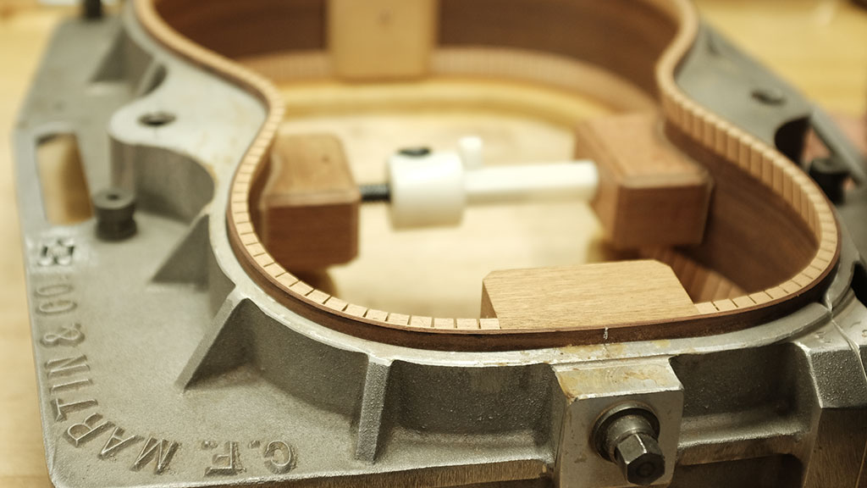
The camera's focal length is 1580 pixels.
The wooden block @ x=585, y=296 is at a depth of 63 cm.
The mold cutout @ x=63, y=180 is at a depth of 94 cm.
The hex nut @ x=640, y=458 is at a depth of 57 cm.
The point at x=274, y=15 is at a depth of 103 cm.
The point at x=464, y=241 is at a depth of 89 cm.
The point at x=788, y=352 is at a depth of 63 cm.
